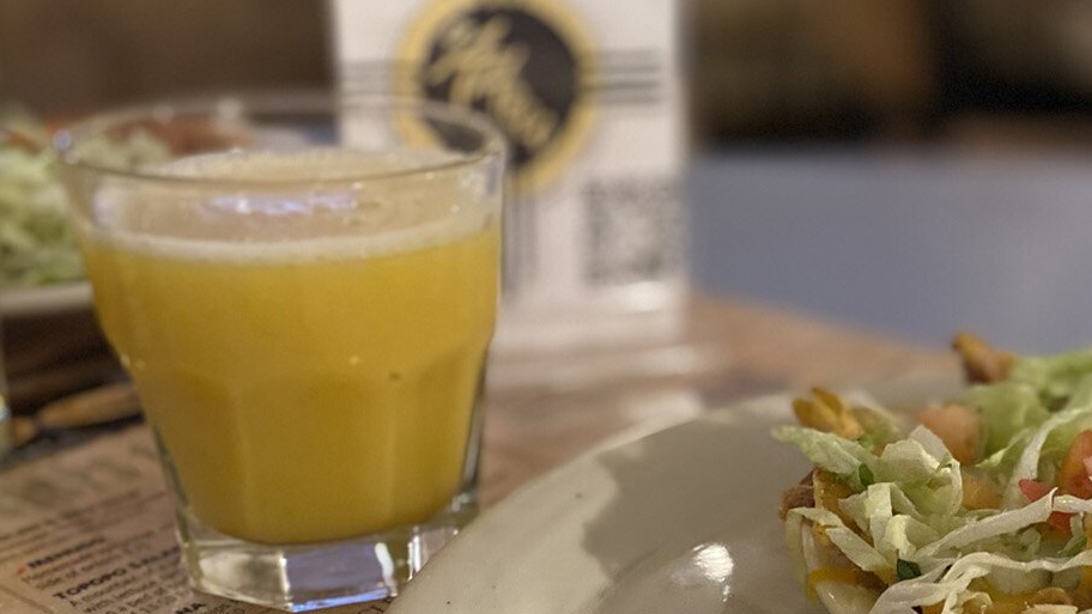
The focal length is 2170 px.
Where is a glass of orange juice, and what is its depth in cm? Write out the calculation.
Location: (298, 326)
Endpoints: (252, 99), (356, 601)
Size in the image = √((356 − 252)² + (601 − 99)²) = 513 px
Physical size ≈ 8.6 cm
Distance = focal length × physical size / size in the image = 2170 × 8.6 / 513 = 36.4 cm
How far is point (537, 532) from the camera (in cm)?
34.8
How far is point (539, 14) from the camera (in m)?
0.480
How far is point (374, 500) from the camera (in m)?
0.374
